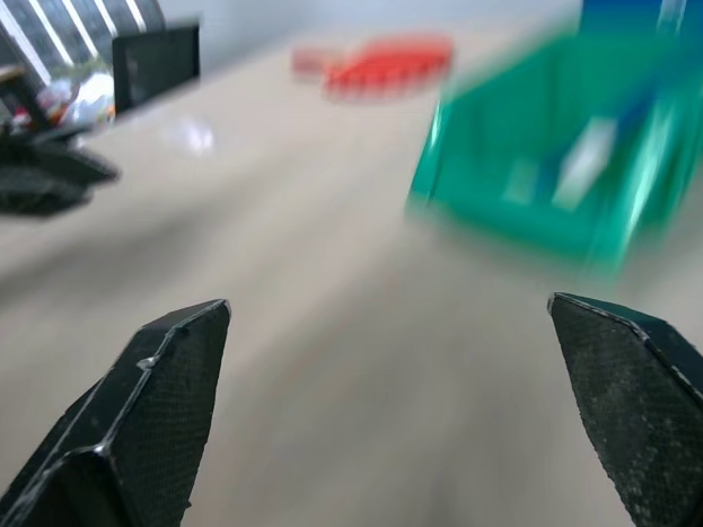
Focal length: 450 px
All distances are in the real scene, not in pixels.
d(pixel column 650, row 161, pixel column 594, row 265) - 4.4cm
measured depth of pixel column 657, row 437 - 6.6cm
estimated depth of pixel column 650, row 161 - 16.7cm
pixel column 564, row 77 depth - 27.1cm
